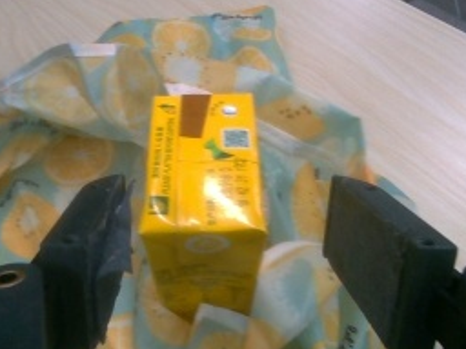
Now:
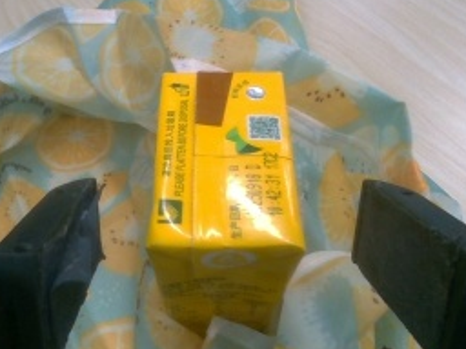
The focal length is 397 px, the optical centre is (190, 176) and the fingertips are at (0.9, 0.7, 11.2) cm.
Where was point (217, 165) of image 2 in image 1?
[197, 168]
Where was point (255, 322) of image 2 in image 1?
[237, 308]
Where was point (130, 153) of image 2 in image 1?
[128, 169]
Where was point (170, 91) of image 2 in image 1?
[159, 111]
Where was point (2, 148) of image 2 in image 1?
[14, 165]
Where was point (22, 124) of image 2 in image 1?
[32, 144]
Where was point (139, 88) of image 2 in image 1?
[136, 110]
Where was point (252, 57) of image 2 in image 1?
[232, 82]
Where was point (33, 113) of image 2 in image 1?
[41, 134]
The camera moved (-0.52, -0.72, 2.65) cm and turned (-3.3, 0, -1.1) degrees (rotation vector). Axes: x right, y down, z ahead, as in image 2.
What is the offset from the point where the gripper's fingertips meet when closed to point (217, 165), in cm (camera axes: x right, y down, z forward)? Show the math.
In image 1: (197, 168)
Lens distortion: small
Corrected for the turn = (197, 168) rotated by (3.3, 0, 1.1) degrees = (197, 145)
Parallax in x = 197 − 217 = -20 px
Pixels from centre = 197 − 190 = 7 px
Depth = (focal length × move right − pixels from centre × move ahead) / parallax = (397 × (-0.52) − 7 × 2.65) / (-20) = (-206.44 − 18.55) / (-20) = -224.99 / (-20) = 11.2 cm
Right of the camera = (x − centre x) × depth / focal length = (217 − 190) × 11.2 / 397 = 0.8 cm
Down from the camera = (y − centre y) × depth / focal length = (165 − 176) × 11.2 / 397 = -0.3 cm
From the fingertips = (right, down, depth) − fingertips = (0.8, -0.3, 11.2) − (0.9, 0.7, 11.2) = (-0.1, -1.0, 0.0) cm
Between the fingers? yes
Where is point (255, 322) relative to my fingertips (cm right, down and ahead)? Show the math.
In image 1: (237, 308)
Lens distortion: small
Corrected for the turn = (237, 308) rotated by (3.3, 0, 1.1) degrees = (234, 284)
Parallax in y = 284 − 322 = -38 px
Pixels from centre = 284 − 176 = 108 px
Depth = (focal length × move down − pixels from centre × move ahead) / parallax = (397 × (-0.72) − 108 × 2.65) / (-38) = (-285.84 − 286.2) / (-38) = -572.04 / (-38) = 15.1 cm
Right of the camera = (x − centre x) × depth / focal length = (255 − 190) × 15.1 / 397 = 2.5 cm
Down from the camera = (y − centre y) × depth / focal length = (322 − 176) × 15.1 / 397 = 5.6 cm
From the fingertips = (right, down, depth) − fingertips = (2.5, 5.6, 15.1) − (0.9, 0.7, 11.2) = (1.6, 4.9, 3.9) cm
Between the fingers? no
